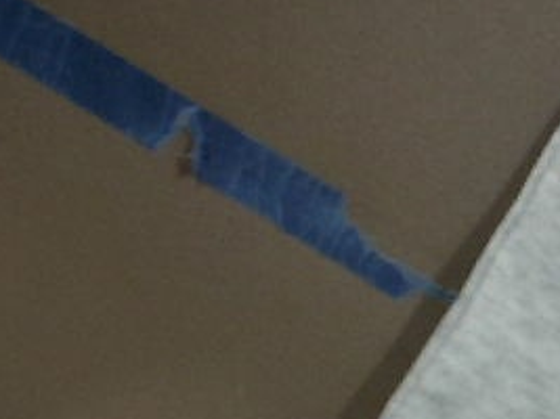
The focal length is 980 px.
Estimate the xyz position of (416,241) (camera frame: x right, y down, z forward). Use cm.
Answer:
(2.2, 0.5, 15.7)

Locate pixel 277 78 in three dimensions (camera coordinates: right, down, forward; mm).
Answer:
(0, -21, 154)

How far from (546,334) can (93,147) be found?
78 mm

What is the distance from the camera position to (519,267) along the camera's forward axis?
0.523ft

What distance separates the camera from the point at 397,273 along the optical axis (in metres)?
0.157

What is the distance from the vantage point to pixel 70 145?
15.0 cm

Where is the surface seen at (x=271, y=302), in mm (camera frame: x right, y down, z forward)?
(-1, 15, 155)

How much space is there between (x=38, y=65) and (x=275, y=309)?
5.3cm

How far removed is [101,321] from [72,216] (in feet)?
0.056

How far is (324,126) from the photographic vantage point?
155 millimetres

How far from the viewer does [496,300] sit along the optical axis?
0.159m

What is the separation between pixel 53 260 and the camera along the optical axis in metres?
0.150

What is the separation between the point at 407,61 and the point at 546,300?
45 mm

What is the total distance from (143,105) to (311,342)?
0.150 ft

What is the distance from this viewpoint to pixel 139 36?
0.151 m

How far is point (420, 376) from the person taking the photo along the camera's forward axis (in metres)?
0.158

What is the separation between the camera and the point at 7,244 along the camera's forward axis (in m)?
0.149
